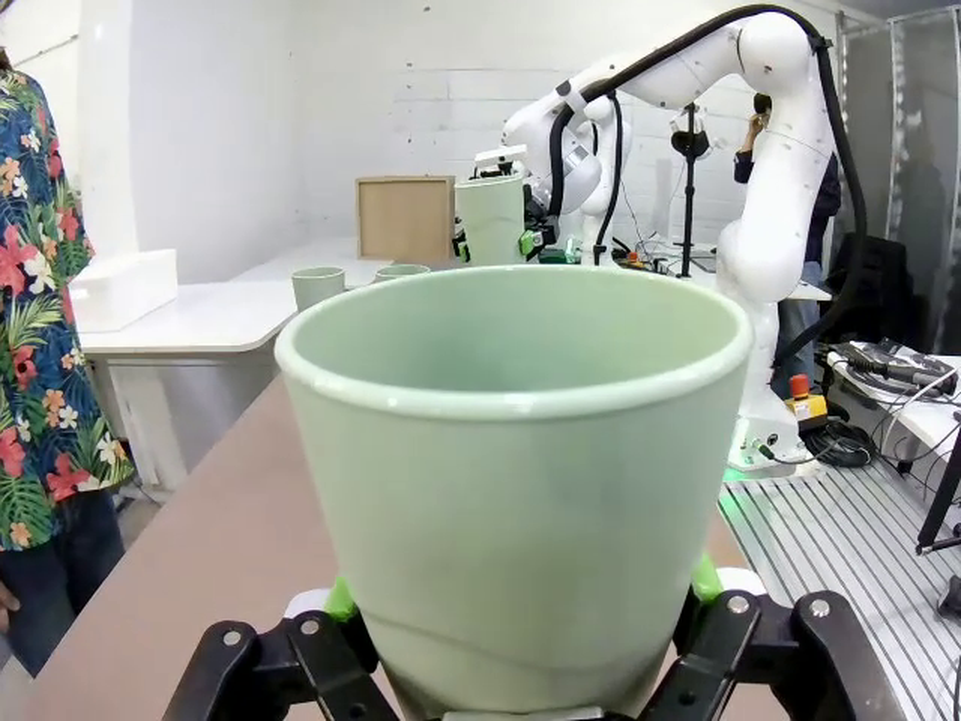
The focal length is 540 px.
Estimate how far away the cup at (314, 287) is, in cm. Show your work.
Real size ~ 8.1 cm
Opposite edges: (295, 291), (344, 282)
Apparent size = sqrt((344 - 295)**2 + (291 - 282)**2) = 50 px
Distance = focal length * real size / apparent size = 540 * 8.1 / 50 = 87.5 cm
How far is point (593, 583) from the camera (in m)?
0.070
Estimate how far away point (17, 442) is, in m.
0.442
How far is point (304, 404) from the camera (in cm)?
7.1
